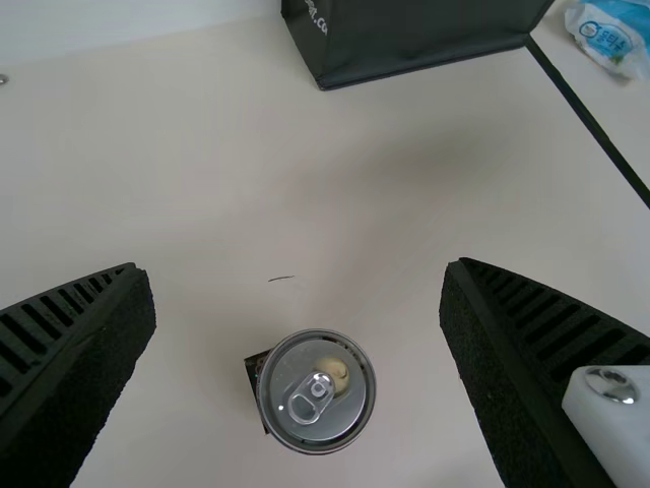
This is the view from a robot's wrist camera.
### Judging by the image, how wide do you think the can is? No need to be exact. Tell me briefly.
It measures about 5 centimeters.

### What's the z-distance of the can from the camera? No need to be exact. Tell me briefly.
It's 19 centimeters away.

